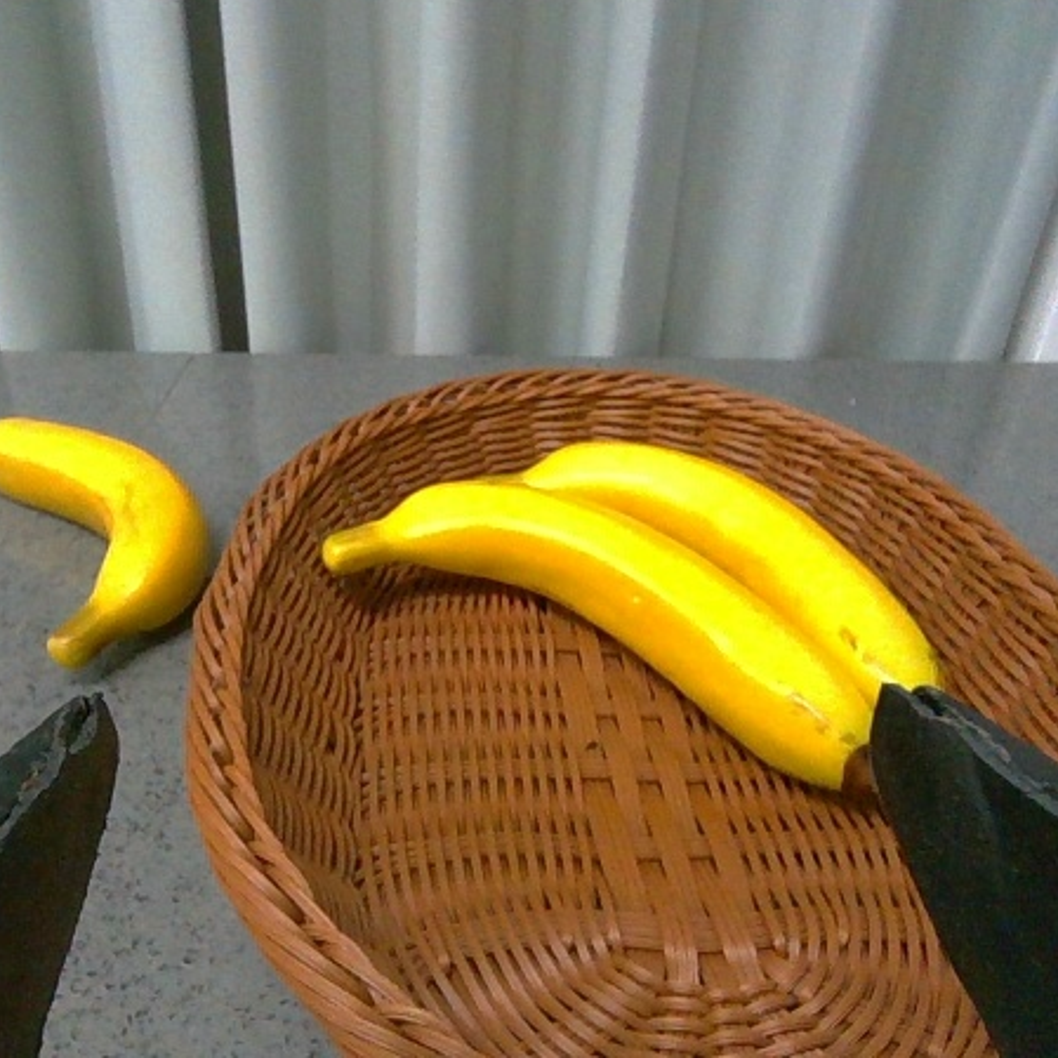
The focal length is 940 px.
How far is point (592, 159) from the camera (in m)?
0.592
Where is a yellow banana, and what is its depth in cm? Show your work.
Position in the image: (689, 498)
Opposite edges: (581, 443), (939, 671)
Size in pixels = √((939 - 581)² + (671 - 443)²) = 424 px
Actual size ≈ 16.6 cm
Distance = focal length · actual size / size in pixels = 940 · 16.6 / 424 = 36.8 cm
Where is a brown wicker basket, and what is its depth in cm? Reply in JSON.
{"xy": [491, 844], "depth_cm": 27.3}
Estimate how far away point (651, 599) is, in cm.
31.9
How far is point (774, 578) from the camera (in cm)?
32.9
